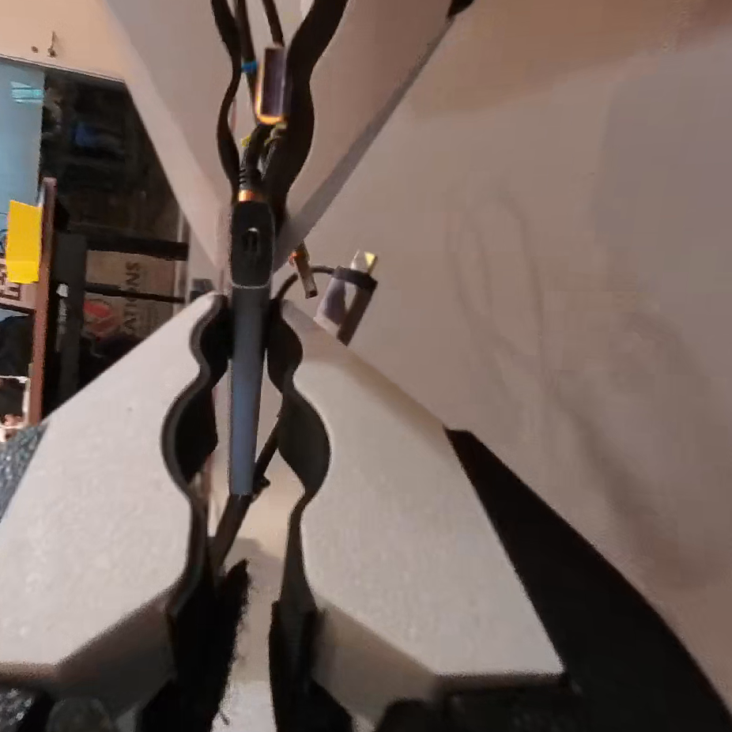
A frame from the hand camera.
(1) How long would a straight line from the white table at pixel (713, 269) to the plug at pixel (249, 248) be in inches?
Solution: 5.6 inches.
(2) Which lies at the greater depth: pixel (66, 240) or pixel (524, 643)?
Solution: Pixel (66, 240).
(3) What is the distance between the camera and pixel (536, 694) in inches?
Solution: 2.6 inches.
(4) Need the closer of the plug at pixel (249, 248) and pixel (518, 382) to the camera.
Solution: The plug at pixel (249, 248).
